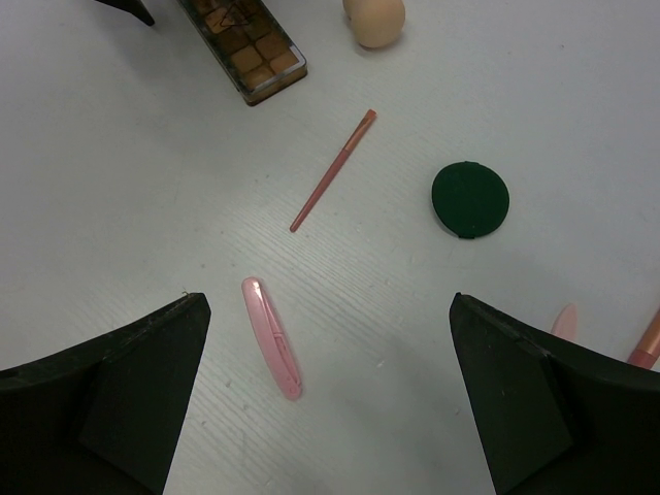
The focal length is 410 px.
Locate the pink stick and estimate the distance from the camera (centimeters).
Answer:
(272, 337), 25.0 centimeters

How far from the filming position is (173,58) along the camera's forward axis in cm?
30.4

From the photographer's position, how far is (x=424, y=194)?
0.273 m

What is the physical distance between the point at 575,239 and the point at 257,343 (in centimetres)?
21.6

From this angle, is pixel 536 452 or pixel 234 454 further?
pixel 234 454

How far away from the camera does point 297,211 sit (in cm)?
27.3

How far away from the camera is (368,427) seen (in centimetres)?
24.0

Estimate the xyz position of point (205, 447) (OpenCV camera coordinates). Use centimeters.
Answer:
(-7.2, 12.0, 24.0)

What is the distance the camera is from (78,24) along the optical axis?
313 mm

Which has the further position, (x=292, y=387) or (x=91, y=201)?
(x=91, y=201)

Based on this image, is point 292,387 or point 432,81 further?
point 432,81

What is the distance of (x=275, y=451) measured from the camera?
0.782 feet

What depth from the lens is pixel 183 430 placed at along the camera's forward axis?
0.796 feet

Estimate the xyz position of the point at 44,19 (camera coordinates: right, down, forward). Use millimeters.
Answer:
(-221, -178, 315)

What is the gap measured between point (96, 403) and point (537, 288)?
252mm

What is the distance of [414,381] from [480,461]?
0.190 ft

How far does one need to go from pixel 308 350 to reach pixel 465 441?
0.106 m

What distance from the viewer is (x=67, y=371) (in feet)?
0.251
